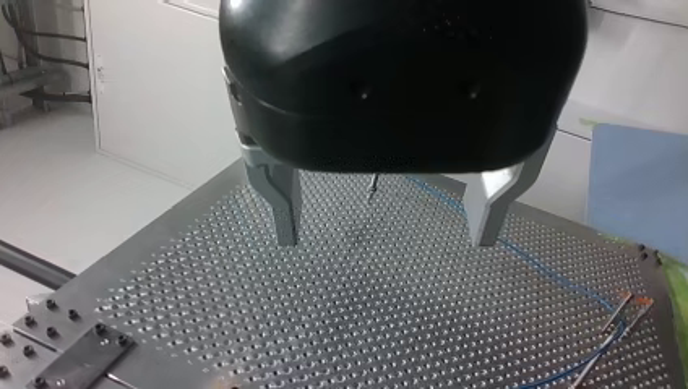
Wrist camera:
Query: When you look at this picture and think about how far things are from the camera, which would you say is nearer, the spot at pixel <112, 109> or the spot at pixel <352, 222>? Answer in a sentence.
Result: Comparing how far the spot at pixel <112, 109> and the spot at pixel <352, 222> are from the camera, the nearer is the spot at pixel <352, 222>.
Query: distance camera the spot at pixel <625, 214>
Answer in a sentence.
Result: The spot at pixel <625, 214> appears at a camera distance of 109.9 centimeters.
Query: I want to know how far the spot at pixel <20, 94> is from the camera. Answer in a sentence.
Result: The distance from the camera to the spot at pixel <20, 94> is 214.2 centimeters.
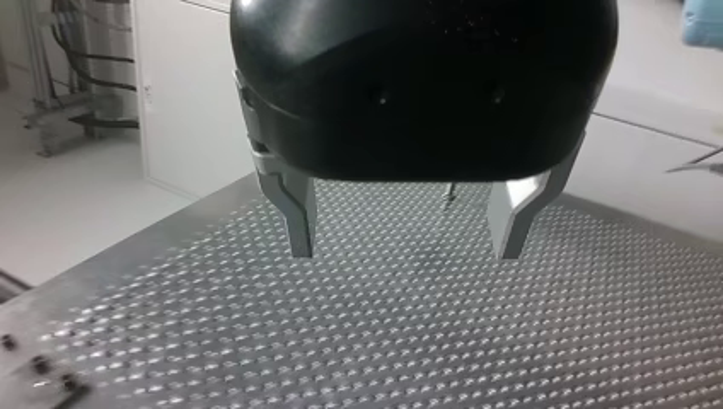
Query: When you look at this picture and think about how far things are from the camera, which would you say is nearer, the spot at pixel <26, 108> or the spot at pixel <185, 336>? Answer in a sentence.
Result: Comparing how far the spot at pixel <26, 108> and the spot at pixel <185, 336> are from the camera, the nearer is the spot at pixel <185, 336>.
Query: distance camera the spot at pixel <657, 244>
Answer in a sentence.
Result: The spot at pixel <657, 244> appears at a camera distance of 73.7 centimeters.
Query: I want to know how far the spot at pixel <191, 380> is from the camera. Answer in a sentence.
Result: The distance from the camera to the spot at pixel <191, 380> is 40.6 centimeters.
